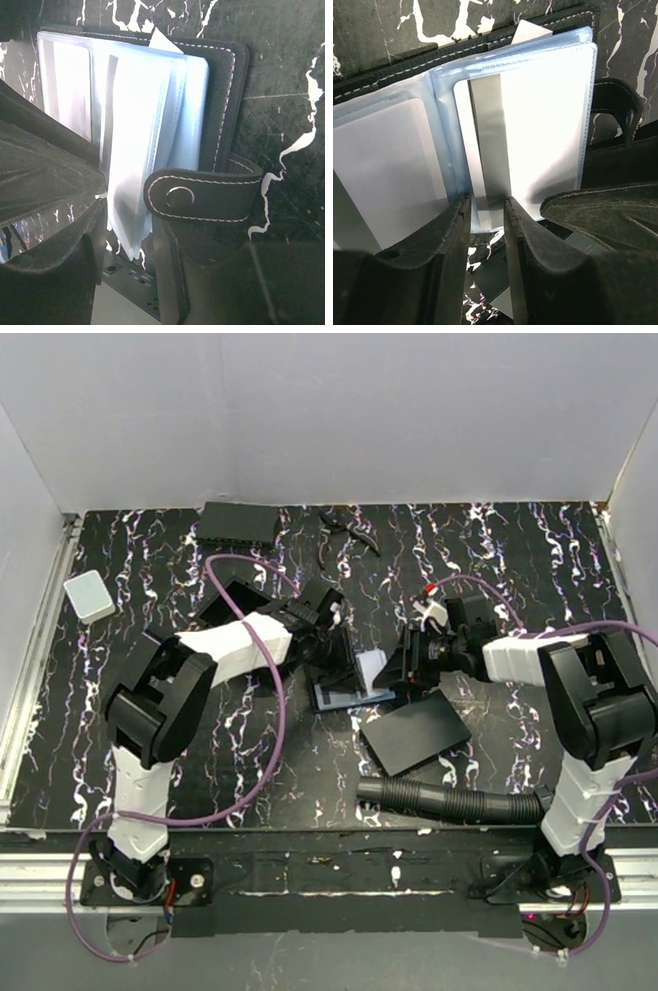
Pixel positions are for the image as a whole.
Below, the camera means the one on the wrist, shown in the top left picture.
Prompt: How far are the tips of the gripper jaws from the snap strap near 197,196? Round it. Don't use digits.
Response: five centimetres

